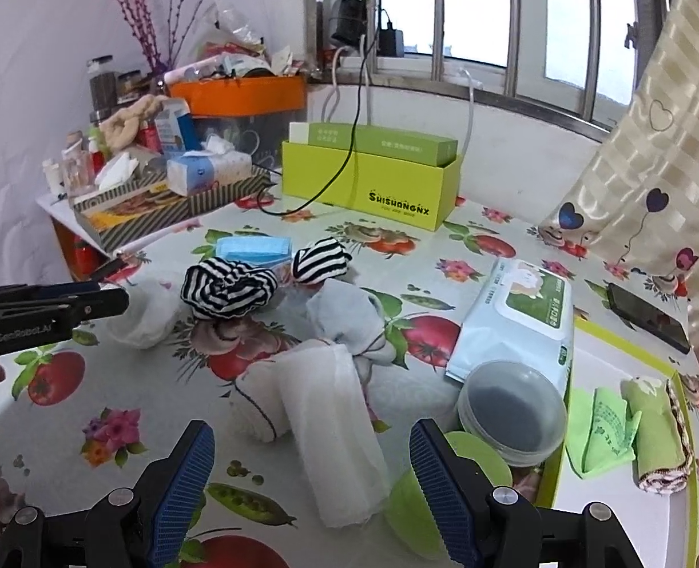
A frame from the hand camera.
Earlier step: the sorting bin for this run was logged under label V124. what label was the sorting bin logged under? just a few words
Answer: Label V124
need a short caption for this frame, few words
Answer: Gripper over a cluttered floral tablecloth
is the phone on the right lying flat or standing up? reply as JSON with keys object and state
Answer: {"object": "phone", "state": "lying flat"}
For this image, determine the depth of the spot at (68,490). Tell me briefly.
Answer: Estimated at 14.0 centimetres.
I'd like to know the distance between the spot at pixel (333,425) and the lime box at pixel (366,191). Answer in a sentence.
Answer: I get 39.3 centimetres.
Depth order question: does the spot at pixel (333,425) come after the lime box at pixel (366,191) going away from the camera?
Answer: no
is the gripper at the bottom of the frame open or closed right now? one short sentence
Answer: The gripper is open, with its two jaws spread apart.
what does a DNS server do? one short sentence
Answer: It translates domain names into IP addresses.
